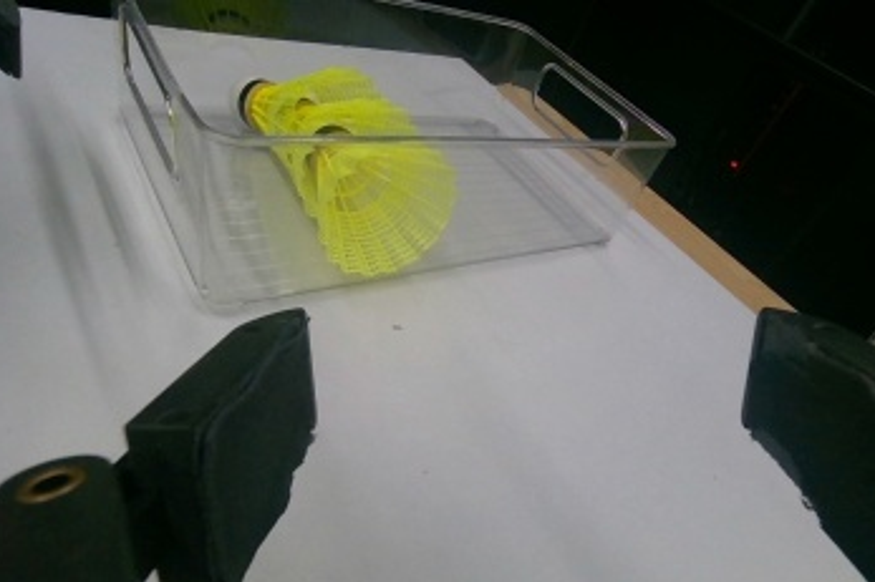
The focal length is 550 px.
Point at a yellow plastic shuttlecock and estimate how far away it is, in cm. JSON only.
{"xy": [376, 187], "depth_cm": 21.3}
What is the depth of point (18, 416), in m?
0.161
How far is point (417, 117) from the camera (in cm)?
40.4
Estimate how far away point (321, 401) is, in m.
0.201
